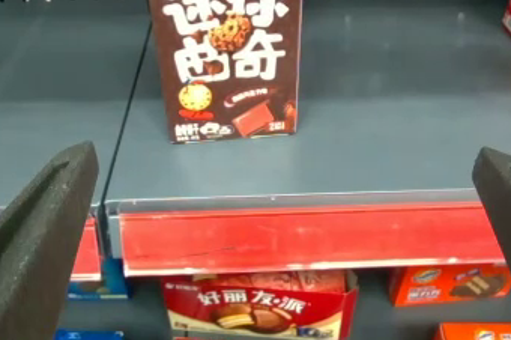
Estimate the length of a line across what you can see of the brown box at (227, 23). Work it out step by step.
Actual size: about 8.5 cm
Edge pixels: (154, 23), (299, 23)
Apparent size = 299 - 154 = 145 px
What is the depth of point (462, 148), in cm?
33.6
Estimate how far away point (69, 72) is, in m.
0.420
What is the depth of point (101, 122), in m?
0.366
